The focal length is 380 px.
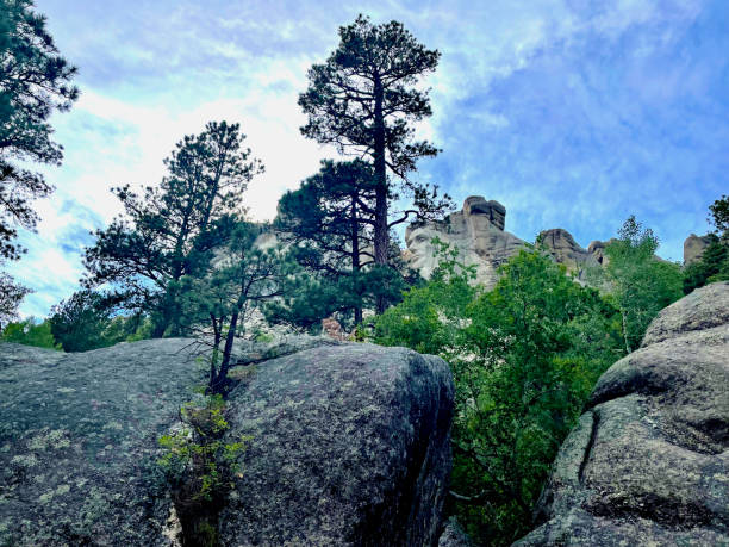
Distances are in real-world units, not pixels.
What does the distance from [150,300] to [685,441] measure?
841 inches

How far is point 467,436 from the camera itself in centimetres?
945

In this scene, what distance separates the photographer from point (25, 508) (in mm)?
4324

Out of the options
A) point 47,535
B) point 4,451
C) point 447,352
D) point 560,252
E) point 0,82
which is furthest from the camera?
point 560,252

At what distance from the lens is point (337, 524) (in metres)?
4.64

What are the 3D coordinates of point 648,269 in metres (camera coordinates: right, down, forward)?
(21.32, -0.27, 28.33)

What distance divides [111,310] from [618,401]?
857 inches

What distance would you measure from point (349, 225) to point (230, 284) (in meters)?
12.4

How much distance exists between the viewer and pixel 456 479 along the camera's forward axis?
391 inches

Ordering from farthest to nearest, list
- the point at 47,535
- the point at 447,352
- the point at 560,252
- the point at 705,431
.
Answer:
the point at 560,252
the point at 447,352
the point at 705,431
the point at 47,535

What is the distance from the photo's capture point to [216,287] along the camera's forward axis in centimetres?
849

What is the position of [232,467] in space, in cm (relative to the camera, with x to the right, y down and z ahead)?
(-188, 277, 538)

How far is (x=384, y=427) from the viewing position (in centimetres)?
548

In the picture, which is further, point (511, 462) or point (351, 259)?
point (351, 259)

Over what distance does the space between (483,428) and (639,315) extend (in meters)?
21.7

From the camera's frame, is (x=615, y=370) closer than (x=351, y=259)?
Yes

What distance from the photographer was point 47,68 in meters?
18.3

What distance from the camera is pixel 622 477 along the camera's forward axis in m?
6.12

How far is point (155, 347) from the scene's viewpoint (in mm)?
8750

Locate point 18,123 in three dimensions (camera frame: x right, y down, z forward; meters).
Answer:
(-15.73, -6.82, 17.16)

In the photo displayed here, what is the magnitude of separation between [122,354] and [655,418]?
10.8m

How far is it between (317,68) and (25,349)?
18182mm

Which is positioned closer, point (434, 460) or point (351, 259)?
point (434, 460)
